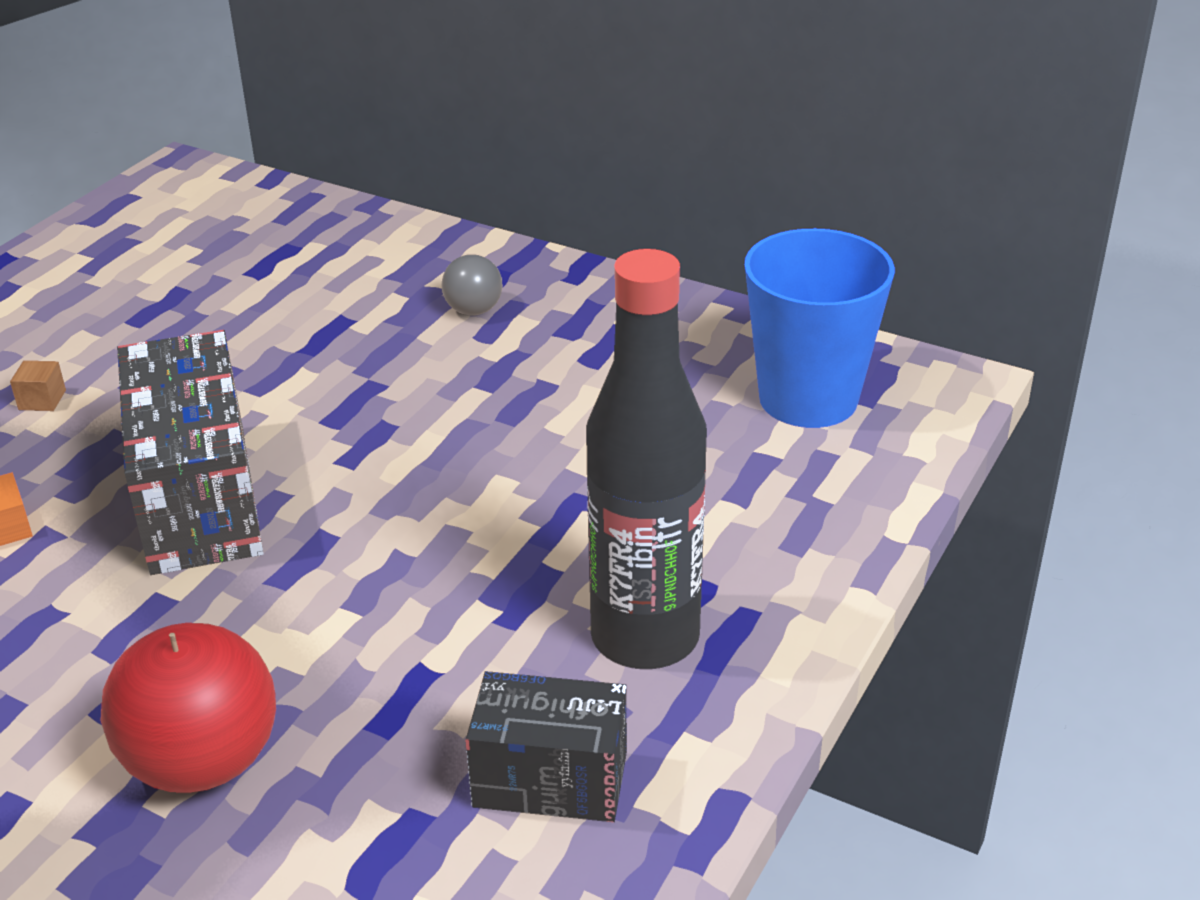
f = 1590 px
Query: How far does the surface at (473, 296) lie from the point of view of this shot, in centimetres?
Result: 110.0cm
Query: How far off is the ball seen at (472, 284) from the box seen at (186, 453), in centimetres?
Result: 28.6cm
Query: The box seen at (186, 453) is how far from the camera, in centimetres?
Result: 87.7cm
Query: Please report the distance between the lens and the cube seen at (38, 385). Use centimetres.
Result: 102.8cm
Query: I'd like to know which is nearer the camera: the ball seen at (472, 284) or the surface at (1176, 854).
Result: the ball seen at (472, 284)
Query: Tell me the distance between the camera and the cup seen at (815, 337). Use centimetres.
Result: 96.1cm
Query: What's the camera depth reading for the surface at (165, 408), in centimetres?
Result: 91.1cm
